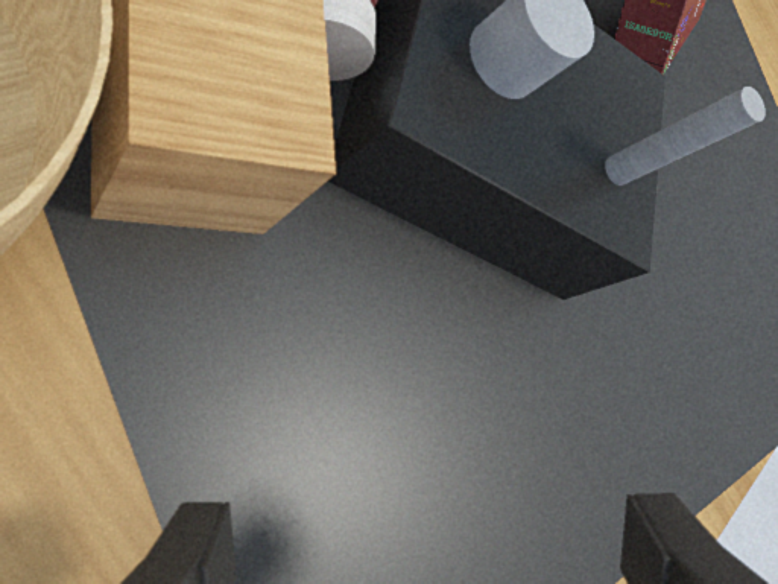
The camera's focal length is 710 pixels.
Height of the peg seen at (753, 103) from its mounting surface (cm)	5.0 centimeters
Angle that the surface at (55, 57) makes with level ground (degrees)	80°
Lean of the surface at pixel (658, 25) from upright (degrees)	0°
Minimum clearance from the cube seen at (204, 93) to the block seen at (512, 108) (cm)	2.2 centimeters
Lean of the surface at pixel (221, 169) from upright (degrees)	0°
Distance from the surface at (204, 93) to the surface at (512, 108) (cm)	10.3 centimeters
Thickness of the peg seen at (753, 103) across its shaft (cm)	1.1 centimeters
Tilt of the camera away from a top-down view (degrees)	34°
